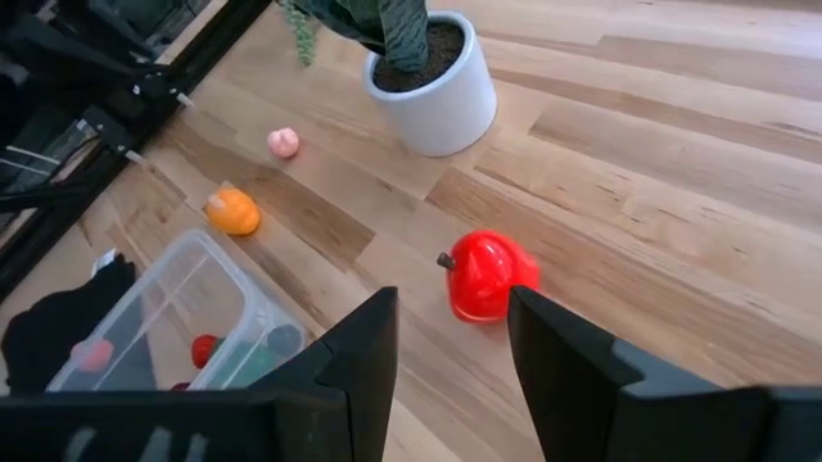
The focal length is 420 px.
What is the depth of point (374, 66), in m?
0.34
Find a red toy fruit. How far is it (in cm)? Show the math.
Position in the image: (489, 265)
Opposite edges: (450, 306), (519, 245)
Apparent size = √((519 − 450)² + (306 − 245)²) = 92 px
True size ≈ 5.7 cm
Depth = focal length × true size ÷ apparent size = 420 × 5.7 ÷ 92 = 26.0 cm
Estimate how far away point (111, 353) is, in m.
0.33
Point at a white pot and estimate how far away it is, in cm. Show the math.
Position in the image: (441, 114)
Opposite edges: (390, 119), (483, 56)
Apparent size = √((483 − 390)² + (119 − 56)²) = 112 px
True size ≈ 8.7 cm
Depth = focal length × true size ÷ apparent size = 420 × 8.7 ÷ 112 = 32.6 cm
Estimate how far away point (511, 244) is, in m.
0.26
